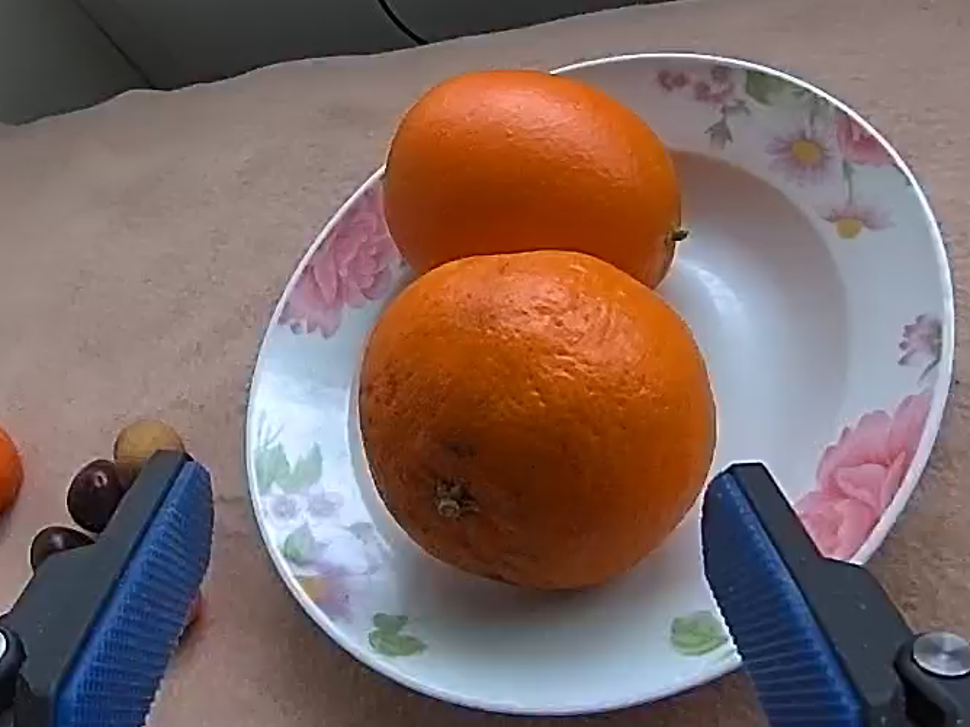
right or left: where does the big orange @ (535, 404) have to go to get to the flowered plate @ (809, 279)?
Options: left | right
-> right
Please state whether the big orange @ (535, 404) is down or up from the flowered plate @ (809, 279) in the image frame.
Options: up | down
-> down
Does the big orange @ (535, 404) have a width smaller than 3 cm?
Options: Yes | No
-> No
